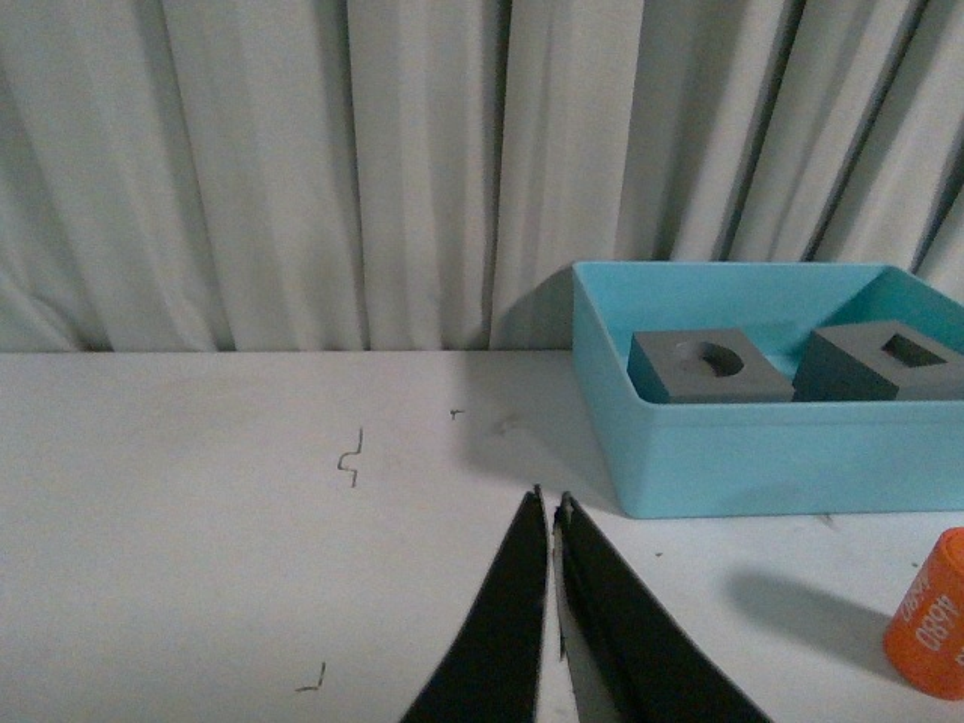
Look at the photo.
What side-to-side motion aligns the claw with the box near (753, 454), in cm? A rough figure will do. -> 17 cm right
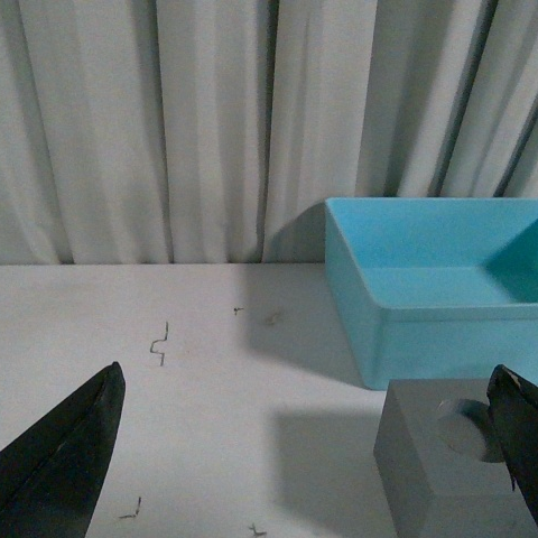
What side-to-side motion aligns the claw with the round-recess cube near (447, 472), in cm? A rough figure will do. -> 10 cm right
